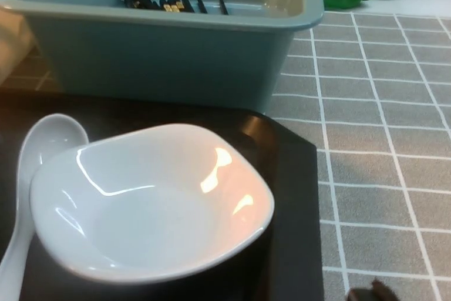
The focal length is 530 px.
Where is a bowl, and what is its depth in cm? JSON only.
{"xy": [152, 200], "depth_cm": 32.9}
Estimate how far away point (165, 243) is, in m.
0.30
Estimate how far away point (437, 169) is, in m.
0.38
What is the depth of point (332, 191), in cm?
36.0
